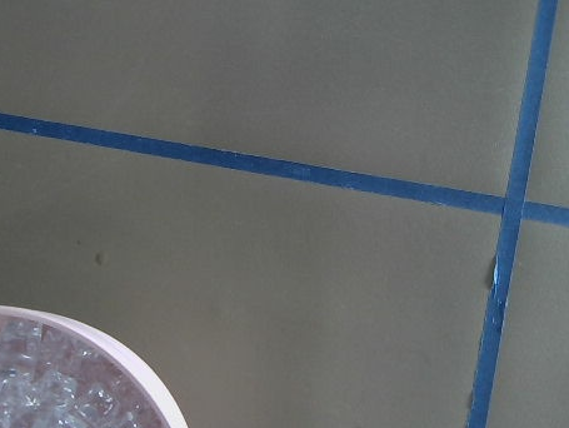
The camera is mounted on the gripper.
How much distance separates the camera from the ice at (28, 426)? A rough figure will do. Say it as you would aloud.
Thirty centimetres.
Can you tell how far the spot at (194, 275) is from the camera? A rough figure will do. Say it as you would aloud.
Thirty-five centimetres.
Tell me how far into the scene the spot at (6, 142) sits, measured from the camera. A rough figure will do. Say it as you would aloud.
Thirty-six centimetres.
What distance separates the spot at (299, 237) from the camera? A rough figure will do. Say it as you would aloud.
Thirty-four centimetres.
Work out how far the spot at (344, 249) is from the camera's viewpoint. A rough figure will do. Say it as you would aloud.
Thirty-four centimetres.
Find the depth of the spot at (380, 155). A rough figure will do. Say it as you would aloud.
Thirty-four centimetres.
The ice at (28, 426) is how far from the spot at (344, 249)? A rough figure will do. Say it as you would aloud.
Twenty centimetres.
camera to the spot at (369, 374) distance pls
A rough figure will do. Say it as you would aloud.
Thirty-four centimetres.
